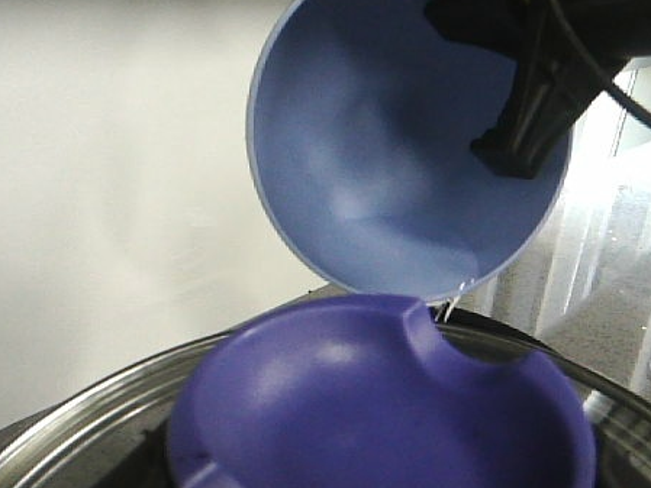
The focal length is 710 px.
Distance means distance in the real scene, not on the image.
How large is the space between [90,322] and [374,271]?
0.249m

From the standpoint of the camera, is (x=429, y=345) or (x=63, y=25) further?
(x=63, y=25)

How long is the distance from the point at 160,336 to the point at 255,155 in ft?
0.935

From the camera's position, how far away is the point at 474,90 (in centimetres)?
34.4

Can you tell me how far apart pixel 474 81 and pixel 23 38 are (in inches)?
9.36

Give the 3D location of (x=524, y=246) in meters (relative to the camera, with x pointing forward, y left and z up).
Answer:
(0.322, -0.091, -0.001)

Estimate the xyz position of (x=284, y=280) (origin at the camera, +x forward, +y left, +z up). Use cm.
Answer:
(63.3, 3.5, -3.2)

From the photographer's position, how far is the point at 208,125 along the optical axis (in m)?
0.508

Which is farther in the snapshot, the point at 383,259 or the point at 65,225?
the point at 65,225

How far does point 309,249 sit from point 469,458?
8.45 inches

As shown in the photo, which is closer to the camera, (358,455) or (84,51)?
(358,455)

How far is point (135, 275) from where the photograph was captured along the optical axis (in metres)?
0.505

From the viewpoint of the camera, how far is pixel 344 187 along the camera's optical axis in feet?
1.128

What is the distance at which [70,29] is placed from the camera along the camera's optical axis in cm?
41.2

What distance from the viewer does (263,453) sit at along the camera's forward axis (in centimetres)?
9.5

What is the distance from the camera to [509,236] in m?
0.330

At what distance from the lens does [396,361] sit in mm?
106

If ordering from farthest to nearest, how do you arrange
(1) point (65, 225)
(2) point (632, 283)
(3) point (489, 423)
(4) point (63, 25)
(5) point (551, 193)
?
(2) point (632, 283) > (1) point (65, 225) > (4) point (63, 25) > (5) point (551, 193) > (3) point (489, 423)

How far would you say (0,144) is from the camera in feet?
1.328

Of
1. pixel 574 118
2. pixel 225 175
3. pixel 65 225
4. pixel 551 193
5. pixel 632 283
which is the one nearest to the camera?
pixel 574 118

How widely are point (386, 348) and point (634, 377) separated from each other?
21.12 inches

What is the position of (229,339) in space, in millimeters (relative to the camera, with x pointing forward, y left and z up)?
(108, 14, -14)

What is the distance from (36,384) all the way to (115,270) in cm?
8.7
